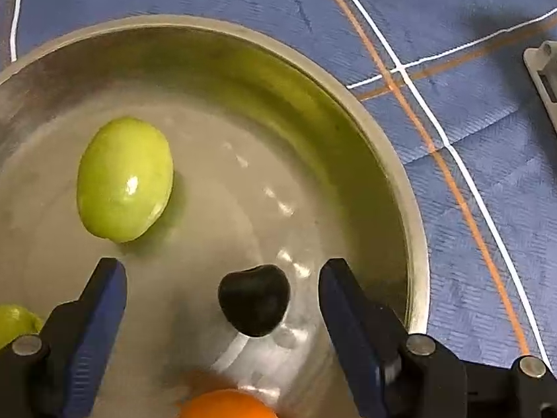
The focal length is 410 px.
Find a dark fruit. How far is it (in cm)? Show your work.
Position in the image: (252, 297)
Edge pixels: (222, 310), (289, 294)
Size in pixels = √((289 - 222)² + (310 - 294)²) = 69 px
Actual size ≈ 2.6 cm
Distance = focal length · actual size / size in pixels = 410 · 2.6 / 69 = 15.4 cm
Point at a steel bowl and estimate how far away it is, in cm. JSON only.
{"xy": [289, 178], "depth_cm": 17.8}
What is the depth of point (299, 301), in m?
0.160
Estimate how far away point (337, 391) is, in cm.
13.5
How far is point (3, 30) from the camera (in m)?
0.236
